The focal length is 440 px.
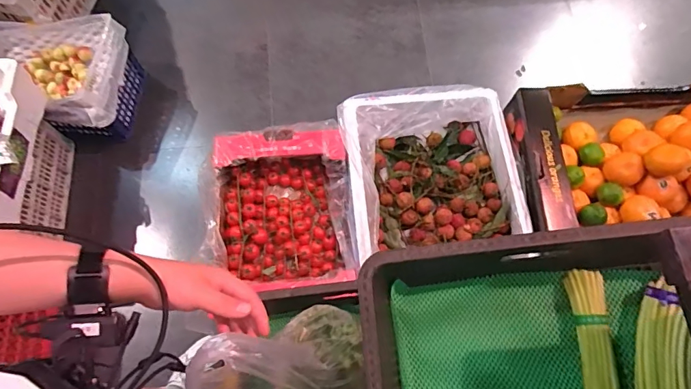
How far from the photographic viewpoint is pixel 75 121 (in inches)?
58.97

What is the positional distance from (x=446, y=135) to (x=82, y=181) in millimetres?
1446

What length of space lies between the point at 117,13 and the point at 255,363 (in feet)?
6.734

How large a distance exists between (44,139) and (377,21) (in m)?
1.343

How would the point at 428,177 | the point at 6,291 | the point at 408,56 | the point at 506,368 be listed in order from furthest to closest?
1. the point at 408,56
2. the point at 428,177
3. the point at 506,368
4. the point at 6,291

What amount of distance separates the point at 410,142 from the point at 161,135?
112.9 centimetres

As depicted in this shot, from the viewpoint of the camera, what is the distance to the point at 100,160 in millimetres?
1717

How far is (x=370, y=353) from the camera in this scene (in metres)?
0.468

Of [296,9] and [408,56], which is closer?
[408,56]

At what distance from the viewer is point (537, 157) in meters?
0.915

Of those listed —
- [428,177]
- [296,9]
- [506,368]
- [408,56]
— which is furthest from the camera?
[296,9]

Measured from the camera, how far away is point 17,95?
1.246 meters

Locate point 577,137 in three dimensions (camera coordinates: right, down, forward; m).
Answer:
(0.513, -0.126, 0.978)

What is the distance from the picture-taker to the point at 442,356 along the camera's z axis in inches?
20.88

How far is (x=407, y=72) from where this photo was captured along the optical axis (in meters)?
1.724

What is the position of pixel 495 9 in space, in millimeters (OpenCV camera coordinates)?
(621, -768, 1837)

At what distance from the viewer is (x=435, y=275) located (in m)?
0.547

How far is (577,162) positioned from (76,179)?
172.6 centimetres

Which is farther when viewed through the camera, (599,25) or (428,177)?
(599,25)

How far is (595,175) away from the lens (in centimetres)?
94.7

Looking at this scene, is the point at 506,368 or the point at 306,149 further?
the point at 306,149

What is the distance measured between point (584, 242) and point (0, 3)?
6.852 ft

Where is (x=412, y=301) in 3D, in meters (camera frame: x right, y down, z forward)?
(0.083, 0.132, 0.545)
